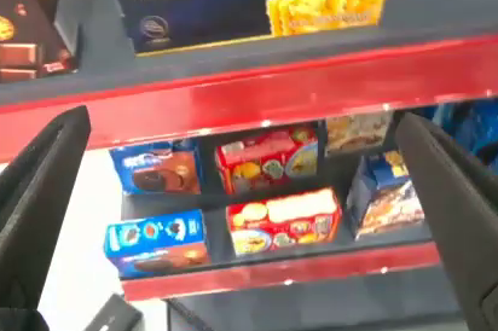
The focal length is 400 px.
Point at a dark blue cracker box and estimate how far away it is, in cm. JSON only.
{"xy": [154, 245], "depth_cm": 51.9}
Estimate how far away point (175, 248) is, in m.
0.520
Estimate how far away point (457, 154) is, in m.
0.101
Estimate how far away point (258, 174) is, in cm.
60.0
